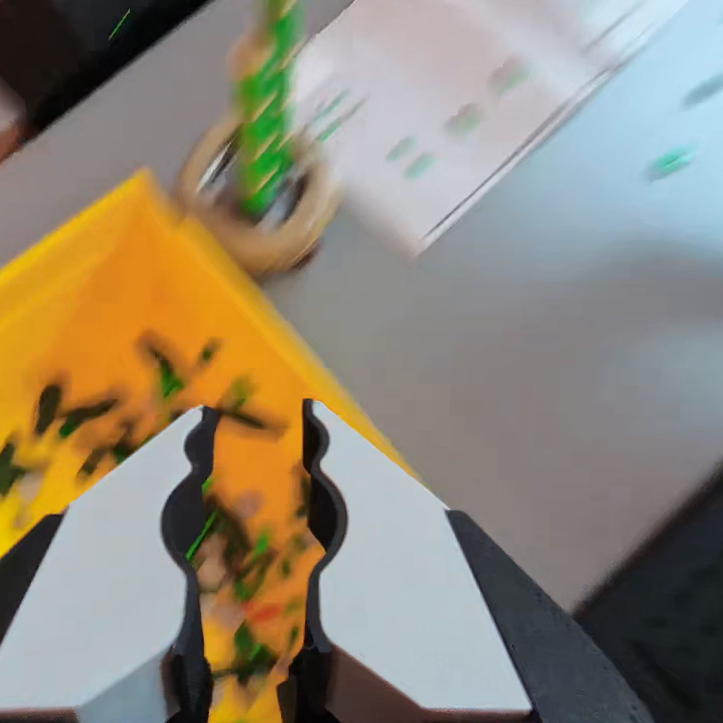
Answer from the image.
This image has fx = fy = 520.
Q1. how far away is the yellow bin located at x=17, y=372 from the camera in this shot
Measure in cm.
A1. 29.7

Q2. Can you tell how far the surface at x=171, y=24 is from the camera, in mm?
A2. 452

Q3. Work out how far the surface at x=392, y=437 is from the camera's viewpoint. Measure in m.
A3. 0.362

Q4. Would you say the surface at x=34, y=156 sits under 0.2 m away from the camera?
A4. no

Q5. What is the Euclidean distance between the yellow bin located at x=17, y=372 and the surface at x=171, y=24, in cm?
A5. 31.6

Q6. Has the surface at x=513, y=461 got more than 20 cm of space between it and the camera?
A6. yes

